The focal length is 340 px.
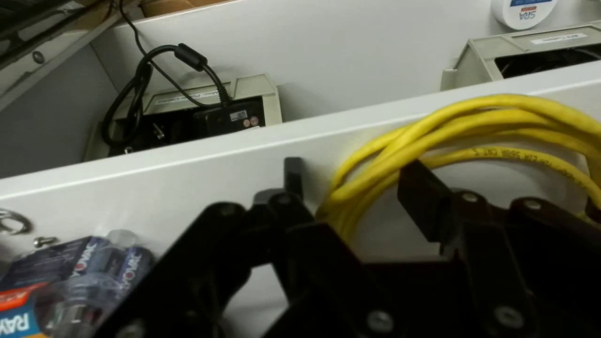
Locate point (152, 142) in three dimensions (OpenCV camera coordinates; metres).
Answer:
(-0.191, -0.035, 0.443)

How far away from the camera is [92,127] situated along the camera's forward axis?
447mm

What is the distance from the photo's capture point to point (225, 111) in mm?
420

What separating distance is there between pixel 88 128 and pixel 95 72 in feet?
0.287

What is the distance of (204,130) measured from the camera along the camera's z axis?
0.424 meters

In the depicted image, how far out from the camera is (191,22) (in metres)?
0.458

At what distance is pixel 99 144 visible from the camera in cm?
43.1

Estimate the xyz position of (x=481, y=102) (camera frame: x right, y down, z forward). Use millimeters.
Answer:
(73, -28, 141)

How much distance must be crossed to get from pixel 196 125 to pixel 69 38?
15.8 centimetres

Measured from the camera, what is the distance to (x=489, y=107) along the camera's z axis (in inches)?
5.60

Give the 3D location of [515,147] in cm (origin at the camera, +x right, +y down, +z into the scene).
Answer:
(9.9, -1.1, 16.0)

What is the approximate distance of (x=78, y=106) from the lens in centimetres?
42.4

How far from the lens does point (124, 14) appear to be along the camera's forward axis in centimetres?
44.6

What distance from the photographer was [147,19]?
46.2 centimetres
